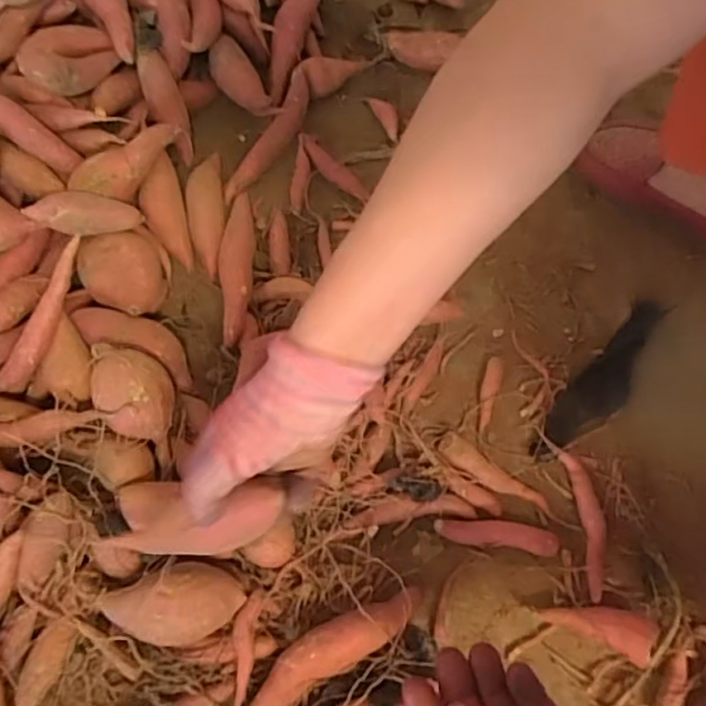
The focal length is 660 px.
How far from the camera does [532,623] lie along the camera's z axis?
19.29 inches

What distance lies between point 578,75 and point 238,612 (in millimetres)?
404

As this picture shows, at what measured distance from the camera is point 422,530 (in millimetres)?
514

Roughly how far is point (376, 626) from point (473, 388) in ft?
0.71

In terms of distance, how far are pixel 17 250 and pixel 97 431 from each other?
0.19 metres

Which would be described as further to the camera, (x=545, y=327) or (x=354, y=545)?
(x=545, y=327)

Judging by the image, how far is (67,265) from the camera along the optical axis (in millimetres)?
518

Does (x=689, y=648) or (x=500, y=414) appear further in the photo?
(x=500, y=414)

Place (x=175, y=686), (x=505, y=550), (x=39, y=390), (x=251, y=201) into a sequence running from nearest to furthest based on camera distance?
(x=175, y=686) → (x=505, y=550) → (x=39, y=390) → (x=251, y=201)

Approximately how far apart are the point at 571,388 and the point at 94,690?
434mm

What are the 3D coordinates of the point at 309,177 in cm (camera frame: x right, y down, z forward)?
(-4.3, -17.2, 65.0)

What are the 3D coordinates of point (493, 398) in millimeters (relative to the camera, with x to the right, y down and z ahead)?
(118, 38, 554)

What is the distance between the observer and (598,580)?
497 millimetres

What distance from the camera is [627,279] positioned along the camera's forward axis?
622mm

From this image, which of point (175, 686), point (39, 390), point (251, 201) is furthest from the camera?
point (251, 201)

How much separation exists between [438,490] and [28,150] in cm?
46.0

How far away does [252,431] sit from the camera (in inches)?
14.12

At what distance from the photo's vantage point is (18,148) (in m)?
0.58

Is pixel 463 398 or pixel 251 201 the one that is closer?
pixel 463 398

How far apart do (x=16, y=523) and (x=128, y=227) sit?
256 millimetres

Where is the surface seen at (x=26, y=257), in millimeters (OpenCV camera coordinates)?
(-288, -84, 585)

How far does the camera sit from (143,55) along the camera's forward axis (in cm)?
64.3

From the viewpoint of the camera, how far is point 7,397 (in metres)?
0.54
